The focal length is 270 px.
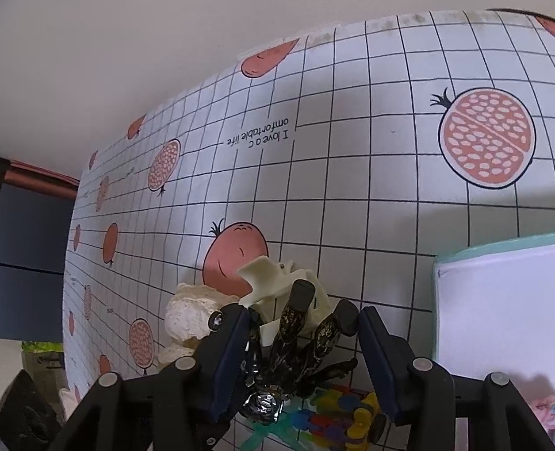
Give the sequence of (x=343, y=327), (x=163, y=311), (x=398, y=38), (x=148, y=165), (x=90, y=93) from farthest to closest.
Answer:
(x=90, y=93), (x=148, y=165), (x=163, y=311), (x=398, y=38), (x=343, y=327)

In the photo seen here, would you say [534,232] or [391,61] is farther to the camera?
[391,61]

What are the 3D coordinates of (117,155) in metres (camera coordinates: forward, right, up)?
(0.439, -0.303, 0.135)

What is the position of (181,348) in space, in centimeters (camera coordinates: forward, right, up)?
(17.6, -7.2, -8.8)

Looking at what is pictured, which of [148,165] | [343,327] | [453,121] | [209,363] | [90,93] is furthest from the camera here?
[90,93]

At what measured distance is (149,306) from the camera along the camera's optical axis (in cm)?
26.9

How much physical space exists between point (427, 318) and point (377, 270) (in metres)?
0.039

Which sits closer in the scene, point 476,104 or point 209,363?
point 209,363

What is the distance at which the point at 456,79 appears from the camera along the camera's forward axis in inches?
5.10

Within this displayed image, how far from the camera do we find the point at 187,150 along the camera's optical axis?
279mm

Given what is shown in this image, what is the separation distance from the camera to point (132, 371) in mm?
281

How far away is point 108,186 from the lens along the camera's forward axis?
43.5cm

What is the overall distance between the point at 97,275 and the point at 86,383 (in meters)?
0.282

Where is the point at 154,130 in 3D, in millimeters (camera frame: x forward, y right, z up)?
(353, -181, 139)

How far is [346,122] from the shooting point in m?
0.172

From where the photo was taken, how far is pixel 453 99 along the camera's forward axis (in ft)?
0.425

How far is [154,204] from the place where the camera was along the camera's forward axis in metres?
0.300

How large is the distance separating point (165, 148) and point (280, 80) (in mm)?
176

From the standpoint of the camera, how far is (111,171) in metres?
0.446

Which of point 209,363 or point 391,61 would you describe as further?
point 391,61

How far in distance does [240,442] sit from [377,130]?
0.255 metres

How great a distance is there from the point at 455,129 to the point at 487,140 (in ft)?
0.068

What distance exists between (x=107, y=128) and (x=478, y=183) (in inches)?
25.55
